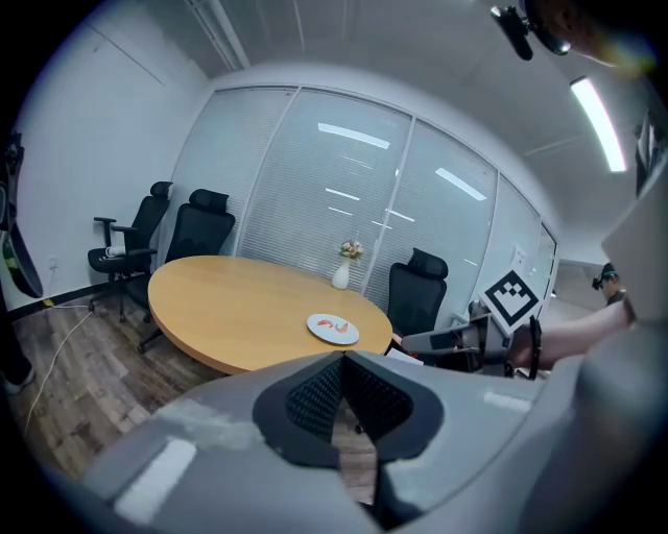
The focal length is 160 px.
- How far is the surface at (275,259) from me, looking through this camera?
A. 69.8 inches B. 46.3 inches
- B
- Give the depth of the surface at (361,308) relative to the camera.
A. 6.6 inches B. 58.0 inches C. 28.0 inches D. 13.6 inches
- C
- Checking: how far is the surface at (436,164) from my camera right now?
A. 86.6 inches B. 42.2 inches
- B
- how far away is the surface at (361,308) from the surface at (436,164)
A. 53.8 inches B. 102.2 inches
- A
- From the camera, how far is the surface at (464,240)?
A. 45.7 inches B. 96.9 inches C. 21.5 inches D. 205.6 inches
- A
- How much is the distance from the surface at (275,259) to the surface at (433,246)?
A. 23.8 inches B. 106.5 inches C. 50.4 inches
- C
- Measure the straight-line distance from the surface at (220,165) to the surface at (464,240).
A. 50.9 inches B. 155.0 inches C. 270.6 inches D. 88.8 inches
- D
